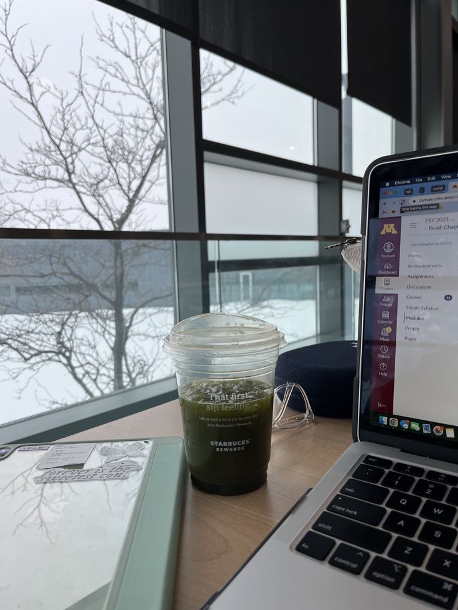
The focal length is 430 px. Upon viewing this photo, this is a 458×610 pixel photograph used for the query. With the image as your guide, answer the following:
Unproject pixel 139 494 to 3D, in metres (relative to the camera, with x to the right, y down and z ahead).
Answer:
(-0.08, 0.17, 0.39)

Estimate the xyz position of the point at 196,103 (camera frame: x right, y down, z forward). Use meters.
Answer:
(-0.12, -0.73, 1.55)

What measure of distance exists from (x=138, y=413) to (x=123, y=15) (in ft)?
5.15

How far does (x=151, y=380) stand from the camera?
1.67m

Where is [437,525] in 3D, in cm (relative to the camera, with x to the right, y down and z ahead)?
(15, 16, 31)

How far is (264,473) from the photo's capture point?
436mm

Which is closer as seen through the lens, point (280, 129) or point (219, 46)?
point (219, 46)

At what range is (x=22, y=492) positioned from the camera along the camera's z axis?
0.40 m

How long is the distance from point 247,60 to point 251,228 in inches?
27.2

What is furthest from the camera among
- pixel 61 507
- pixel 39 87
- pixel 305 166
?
pixel 305 166

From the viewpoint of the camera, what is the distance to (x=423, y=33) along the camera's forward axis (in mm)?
3039

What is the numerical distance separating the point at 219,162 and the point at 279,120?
597mm

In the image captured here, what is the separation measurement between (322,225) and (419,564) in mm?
2384

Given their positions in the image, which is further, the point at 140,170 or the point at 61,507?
the point at 140,170

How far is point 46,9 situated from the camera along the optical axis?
1360mm

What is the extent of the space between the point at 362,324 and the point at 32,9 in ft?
4.88

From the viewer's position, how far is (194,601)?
29 centimetres

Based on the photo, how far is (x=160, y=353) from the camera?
1.70m

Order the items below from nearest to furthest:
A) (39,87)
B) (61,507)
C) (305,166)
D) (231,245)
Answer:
(61,507) < (39,87) < (231,245) < (305,166)

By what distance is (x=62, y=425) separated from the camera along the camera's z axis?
1313mm

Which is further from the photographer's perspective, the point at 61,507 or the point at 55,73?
the point at 55,73

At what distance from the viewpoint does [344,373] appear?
1.92 feet

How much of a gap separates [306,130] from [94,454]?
7.56ft
